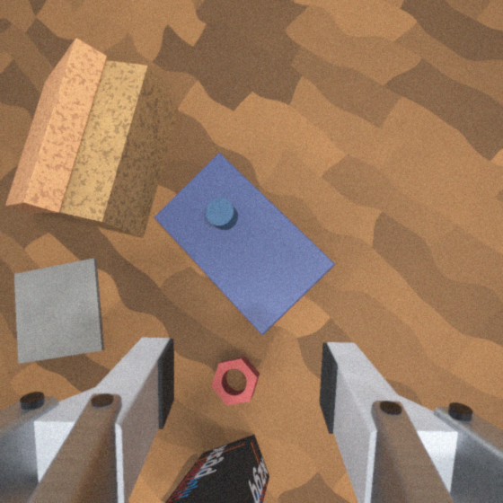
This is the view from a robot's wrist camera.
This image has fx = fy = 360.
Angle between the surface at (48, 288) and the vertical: 90 degrees
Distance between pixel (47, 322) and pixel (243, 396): 0.155 m
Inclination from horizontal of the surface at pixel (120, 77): 0 degrees
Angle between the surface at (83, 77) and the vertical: 39 degrees
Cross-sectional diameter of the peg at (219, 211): 0.018 m
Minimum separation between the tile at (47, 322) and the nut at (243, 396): 0.085 m
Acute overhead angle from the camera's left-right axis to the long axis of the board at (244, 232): 46 degrees
